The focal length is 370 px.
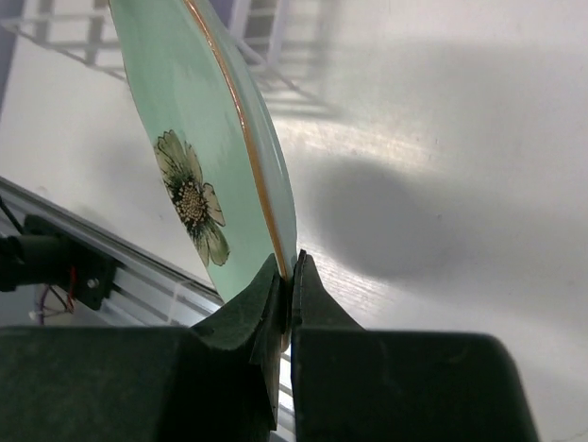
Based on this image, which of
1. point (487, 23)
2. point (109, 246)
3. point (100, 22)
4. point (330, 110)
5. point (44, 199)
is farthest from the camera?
point (44, 199)

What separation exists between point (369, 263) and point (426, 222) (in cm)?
5.9

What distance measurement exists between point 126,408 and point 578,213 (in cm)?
31.1

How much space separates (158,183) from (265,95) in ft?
0.56

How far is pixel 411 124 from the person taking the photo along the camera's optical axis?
12.20 inches

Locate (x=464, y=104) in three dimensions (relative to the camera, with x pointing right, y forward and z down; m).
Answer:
(0.137, 0.292, -0.094)

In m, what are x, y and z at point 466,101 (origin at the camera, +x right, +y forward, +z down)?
(0.139, 0.291, -0.096)

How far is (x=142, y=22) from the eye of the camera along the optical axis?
0.17 m

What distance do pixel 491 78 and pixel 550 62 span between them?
0.131 ft

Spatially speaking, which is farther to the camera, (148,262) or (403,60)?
(148,262)

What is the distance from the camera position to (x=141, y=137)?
46.0cm

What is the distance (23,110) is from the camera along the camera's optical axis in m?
0.59

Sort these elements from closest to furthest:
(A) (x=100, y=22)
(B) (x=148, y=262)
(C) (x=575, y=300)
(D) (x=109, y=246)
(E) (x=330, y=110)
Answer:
(C) (x=575, y=300) → (E) (x=330, y=110) → (B) (x=148, y=262) → (D) (x=109, y=246) → (A) (x=100, y=22)

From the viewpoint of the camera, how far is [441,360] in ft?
0.10

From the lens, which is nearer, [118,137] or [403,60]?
[403,60]

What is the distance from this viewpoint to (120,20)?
189 mm

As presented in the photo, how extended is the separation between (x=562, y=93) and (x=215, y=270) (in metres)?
0.28

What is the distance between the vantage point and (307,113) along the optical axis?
35.6 centimetres

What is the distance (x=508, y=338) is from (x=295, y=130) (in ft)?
0.83

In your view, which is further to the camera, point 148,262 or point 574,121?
point 148,262

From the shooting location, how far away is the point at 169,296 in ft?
1.39

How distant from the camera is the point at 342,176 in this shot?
0.34m

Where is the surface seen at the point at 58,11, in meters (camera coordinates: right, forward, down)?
(-0.350, 0.553, -0.312)
